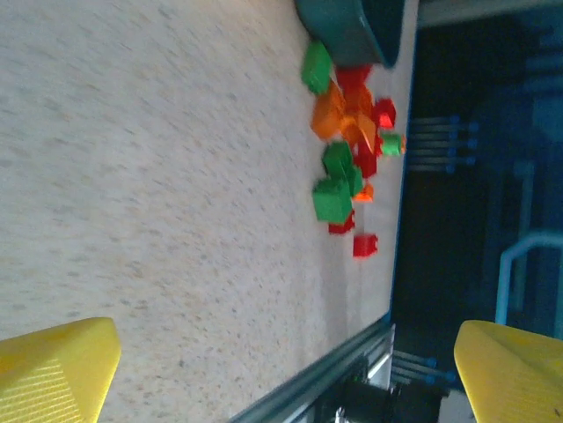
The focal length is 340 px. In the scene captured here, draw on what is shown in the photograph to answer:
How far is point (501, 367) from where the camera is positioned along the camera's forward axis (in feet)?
0.245

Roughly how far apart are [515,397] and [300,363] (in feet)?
1.124

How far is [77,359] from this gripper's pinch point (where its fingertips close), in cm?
5.0

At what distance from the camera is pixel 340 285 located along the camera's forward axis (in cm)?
47.5

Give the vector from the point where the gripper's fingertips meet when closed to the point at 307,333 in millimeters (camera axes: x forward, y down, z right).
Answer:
(302, 107, 29)

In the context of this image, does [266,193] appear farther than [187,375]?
Yes

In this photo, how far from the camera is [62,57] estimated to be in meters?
0.154

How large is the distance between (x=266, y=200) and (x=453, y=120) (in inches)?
24.87

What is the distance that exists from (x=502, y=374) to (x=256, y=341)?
256 mm

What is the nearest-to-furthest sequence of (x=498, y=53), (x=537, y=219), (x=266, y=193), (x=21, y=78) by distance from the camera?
(x=21, y=78) → (x=266, y=193) → (x=537, y=219) → (x=498, y=53)

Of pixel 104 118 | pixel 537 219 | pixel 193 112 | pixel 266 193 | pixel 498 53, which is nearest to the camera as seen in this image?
pixel 104 118

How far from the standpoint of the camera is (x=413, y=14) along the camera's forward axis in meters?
0.737

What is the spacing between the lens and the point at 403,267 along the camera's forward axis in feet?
2.577

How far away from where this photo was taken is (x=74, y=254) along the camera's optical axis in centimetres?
16.5

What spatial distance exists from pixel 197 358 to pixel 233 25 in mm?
241

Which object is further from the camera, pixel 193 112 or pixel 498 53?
pixel 498 53

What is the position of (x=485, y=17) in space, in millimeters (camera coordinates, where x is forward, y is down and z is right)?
(738, -422, 444)

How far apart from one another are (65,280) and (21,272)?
0.064 ft

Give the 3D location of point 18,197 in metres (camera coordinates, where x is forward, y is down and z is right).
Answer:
(0.143, -0.006, -0.111)

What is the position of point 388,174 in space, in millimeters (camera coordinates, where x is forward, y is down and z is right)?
(648, -68, 203)

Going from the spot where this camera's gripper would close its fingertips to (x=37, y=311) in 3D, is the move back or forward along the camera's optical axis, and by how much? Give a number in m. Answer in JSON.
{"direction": "forward", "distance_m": 0.060}

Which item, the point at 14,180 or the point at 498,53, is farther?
the point at 498,53

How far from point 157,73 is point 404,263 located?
0.715 m

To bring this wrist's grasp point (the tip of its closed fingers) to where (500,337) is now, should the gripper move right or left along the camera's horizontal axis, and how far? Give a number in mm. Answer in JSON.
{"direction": "right", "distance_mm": 49}

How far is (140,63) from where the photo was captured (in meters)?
0.187

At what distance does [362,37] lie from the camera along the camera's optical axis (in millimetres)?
317

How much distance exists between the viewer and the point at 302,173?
1.169 ft
